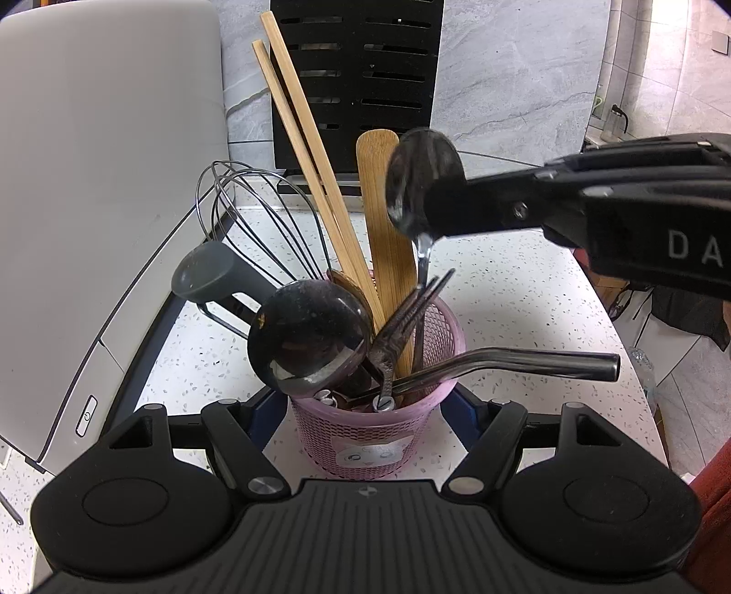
- Pixel (130, 74) or pixel (315, 102): which one is nearer the camera?
- pixel (130, 74)
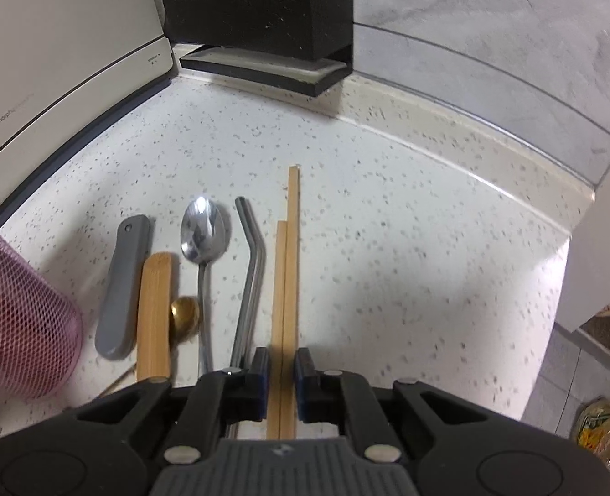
- Pixel (339, 42) or pixel (473, 416): which one is nearer the camera?
- pixel (473, 416)
